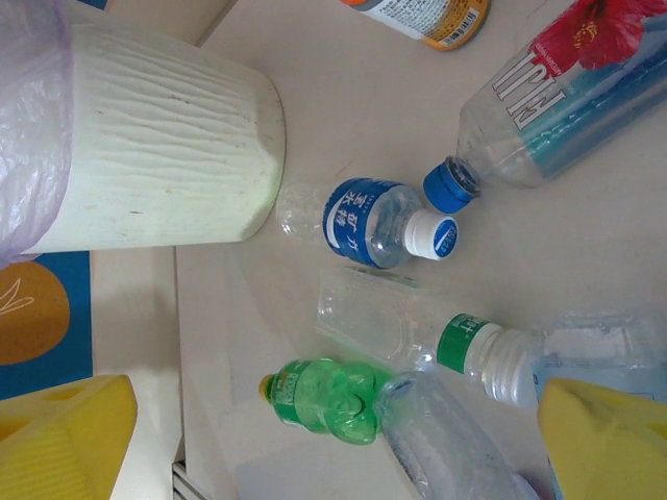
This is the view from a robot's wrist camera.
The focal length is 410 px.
Operator: How deep is the green label at (460, 332) relative to the fingertips, in the gripper's pointing direction?
A) 0.084 m B) 0.040 m C) 0.058 m D) 0.123 m
Robot: D
Operator: I need to center on the blue-capped bottle at (373, 221). Shift left or right?
A) right B) left
Robot: A
Operator: What horizontal-and-vertical displacement aligns the gripper with the blue-labelled bottle at (591, 73)?
A) right: 0.111 m / down: 0.062 m B) left: 0.111 m / down: 0.062 m C) right: 0.111 m / up: 0.062 m D) left: 0.111 m / up: 0.062 m
Robot: C
Operator: Tell me the sideways offset of the green bottle at (325, 396) relative to the end effector. Use m.
Robot: Left: 0.007 m.
